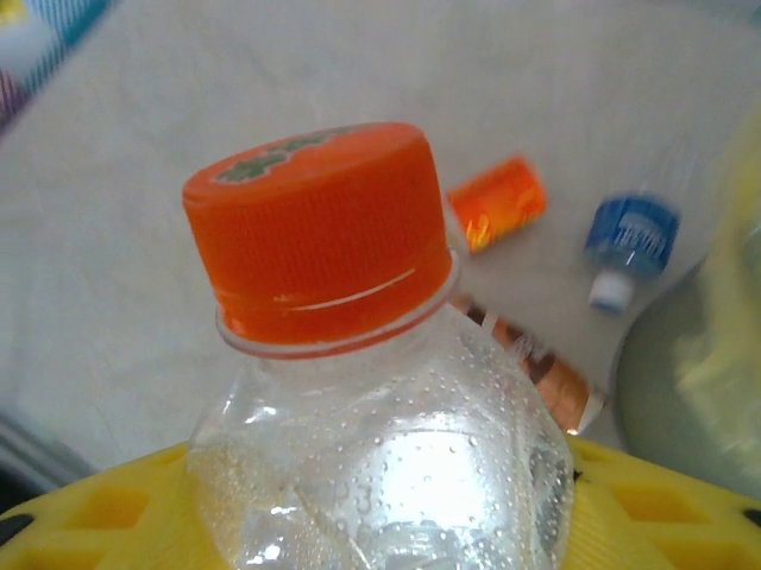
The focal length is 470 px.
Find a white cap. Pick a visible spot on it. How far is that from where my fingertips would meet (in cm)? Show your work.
Where the fingertips would meet: pixel (382, 462), depth ≈ 9.3 cm
White cap: pixel (611, 293), depth ≈ 36.8 cm
Ahead = object depth − fingertip depth = 36.8 − 9.3 = 27.5 cm
Right of the fingertips ≈ 18.6 cm
Down from the fingertips ≈ -2.9 cm
Total distance = √(ahead² + right² + down²) = √(27.5² + 18.6² + (-2.9)²) = 33.3 cm
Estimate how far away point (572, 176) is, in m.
0.451
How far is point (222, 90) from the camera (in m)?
0.546
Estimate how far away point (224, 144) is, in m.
0.521
